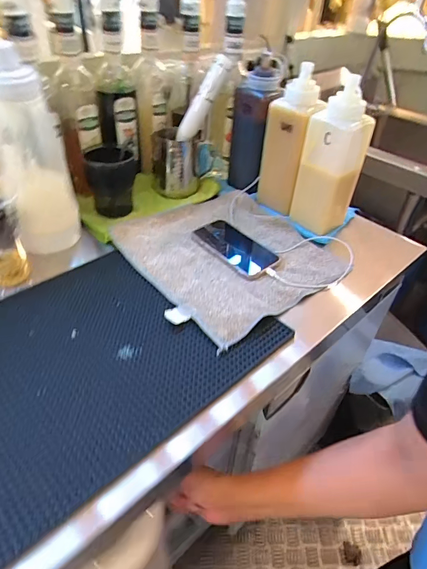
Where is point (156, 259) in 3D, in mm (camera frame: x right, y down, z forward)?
(-88, -39, 581)

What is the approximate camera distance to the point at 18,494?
0.329 meters

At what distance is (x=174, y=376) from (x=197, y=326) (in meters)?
0.076

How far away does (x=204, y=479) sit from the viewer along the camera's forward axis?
19.17 inches

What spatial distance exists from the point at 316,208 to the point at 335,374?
40.0 centimetres

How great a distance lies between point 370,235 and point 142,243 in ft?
1.339

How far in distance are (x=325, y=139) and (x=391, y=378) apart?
1.892 feet

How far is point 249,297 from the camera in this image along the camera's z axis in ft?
1.712

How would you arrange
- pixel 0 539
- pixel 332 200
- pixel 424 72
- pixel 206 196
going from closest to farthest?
pixel 0 539, pixel 332 200, pixel 206 196, pixel 424 72

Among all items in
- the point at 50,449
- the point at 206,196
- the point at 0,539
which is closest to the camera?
the point at 0,539

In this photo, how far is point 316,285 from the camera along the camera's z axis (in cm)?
55.1

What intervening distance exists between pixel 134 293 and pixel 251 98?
0.396 metres

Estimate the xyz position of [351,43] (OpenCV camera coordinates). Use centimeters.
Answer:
(40.5, -70.9, 110.3)

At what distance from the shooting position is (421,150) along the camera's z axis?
4.338ft

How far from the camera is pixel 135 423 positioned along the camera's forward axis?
0.383m

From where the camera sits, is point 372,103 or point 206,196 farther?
point 372,103

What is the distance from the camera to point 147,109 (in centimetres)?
70.2

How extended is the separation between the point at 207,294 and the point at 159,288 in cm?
6.8

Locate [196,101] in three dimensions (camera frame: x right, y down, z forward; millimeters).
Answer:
(-30, -325, 667)

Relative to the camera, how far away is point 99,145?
0.641 meters

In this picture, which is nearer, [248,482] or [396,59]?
[248,482]

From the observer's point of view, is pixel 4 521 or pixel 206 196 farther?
pixel 206 196

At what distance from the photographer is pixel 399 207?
3.908 feet
